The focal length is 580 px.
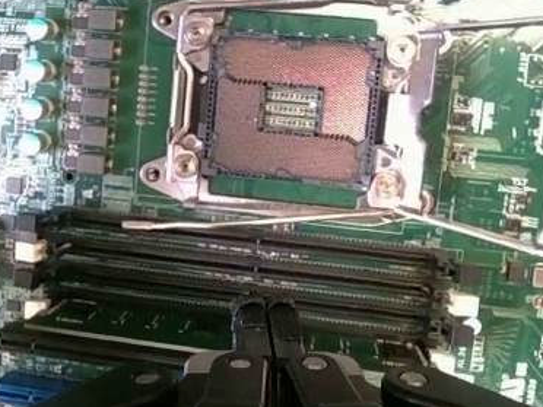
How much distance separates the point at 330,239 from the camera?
206mm

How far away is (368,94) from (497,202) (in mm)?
57

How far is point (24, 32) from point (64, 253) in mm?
83

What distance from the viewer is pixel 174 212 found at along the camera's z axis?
20.8 cm

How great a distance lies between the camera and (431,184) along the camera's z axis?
0.664 feet

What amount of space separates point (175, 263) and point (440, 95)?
109mm

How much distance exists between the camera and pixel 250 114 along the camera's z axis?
7.84 inches

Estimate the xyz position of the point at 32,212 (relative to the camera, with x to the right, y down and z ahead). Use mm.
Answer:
(-84, 3, 196)

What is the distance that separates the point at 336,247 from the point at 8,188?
0.123 m

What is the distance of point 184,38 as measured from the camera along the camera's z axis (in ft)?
0.634

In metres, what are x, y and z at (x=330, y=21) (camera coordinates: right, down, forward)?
(0.020, -0.063, 0.195)

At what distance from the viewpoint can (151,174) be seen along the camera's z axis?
0.207 metres

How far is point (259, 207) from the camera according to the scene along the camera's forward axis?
0.205 m

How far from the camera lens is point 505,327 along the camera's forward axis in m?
0.210

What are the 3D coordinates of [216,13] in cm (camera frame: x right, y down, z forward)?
(-1.9, -6.6, 19.5)

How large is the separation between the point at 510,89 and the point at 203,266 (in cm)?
12.1

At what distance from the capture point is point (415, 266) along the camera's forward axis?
0.669 ft

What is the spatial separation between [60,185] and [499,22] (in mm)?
164
